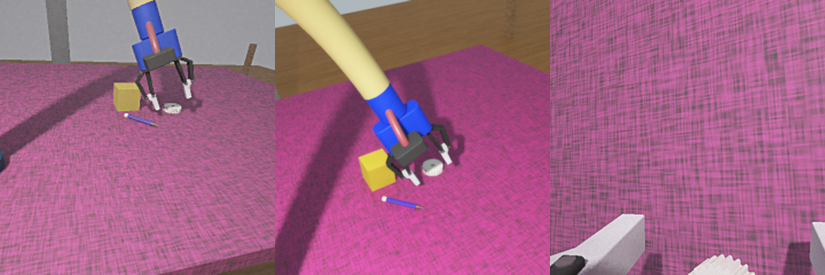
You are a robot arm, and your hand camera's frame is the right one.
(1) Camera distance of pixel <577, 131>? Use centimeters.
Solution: 23.0 cm
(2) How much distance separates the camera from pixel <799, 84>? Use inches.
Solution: 4.6 in
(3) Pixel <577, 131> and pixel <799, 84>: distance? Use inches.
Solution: 7.2 in
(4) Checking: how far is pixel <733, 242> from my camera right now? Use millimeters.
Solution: 136 mm
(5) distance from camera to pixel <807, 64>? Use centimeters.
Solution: 11.4 cm
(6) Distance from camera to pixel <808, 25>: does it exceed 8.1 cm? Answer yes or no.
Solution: Yes
